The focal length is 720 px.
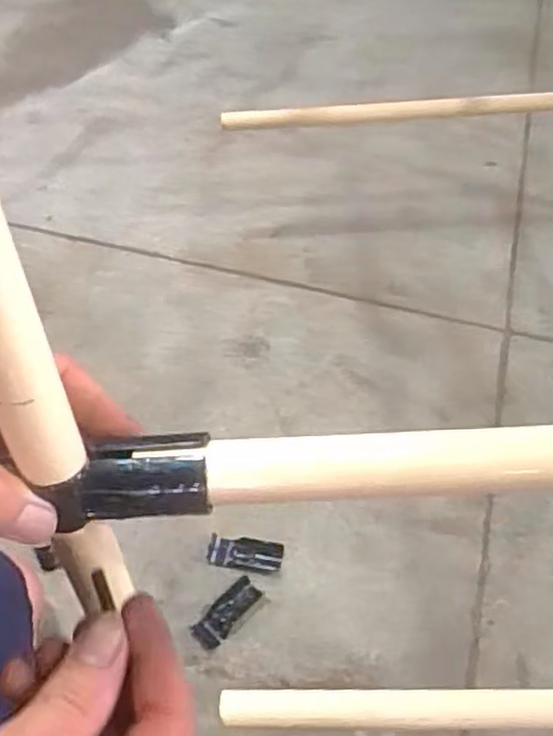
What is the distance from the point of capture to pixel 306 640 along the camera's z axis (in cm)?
77.0

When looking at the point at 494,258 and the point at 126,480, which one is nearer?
the point at 126,480

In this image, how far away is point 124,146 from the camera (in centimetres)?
138.8

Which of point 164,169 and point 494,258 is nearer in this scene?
point 494,258

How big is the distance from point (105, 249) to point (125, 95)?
1.775ft

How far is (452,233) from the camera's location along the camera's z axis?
1247 millimetres

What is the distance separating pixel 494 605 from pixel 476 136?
1.020 m

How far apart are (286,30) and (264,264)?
3.099ft

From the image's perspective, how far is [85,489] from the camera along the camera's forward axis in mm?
304

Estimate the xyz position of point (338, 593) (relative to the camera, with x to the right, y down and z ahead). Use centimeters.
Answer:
(6.8, 24.4, 80.8)

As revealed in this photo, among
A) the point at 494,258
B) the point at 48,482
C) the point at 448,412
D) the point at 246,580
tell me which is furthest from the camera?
the point at 494,258

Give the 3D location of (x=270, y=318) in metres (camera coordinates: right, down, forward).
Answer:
(-0.009, -0.075, 1.083)

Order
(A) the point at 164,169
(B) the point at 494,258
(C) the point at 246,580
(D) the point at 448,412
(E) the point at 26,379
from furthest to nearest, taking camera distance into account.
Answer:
1. (A) the point at 164,169
2. (B) the point at 494,258
3. (D) the point at 448,412
4. (C) the point at 246,580
5. (E) the point at 26,379

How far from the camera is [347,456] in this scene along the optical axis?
310mm

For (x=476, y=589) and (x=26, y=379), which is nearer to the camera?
(x=26, y=379)

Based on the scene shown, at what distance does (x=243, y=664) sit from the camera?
2.468 ft

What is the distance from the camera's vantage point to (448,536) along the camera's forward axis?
0.859 meters

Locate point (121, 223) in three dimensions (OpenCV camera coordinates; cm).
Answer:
(-26.8, -25.1, 123.5)

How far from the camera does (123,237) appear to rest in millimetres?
1205

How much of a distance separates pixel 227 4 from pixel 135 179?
874mm

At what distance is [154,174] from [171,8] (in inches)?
32.84

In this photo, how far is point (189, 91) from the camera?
1.583 meters

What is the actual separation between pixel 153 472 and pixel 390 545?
0.593 meters
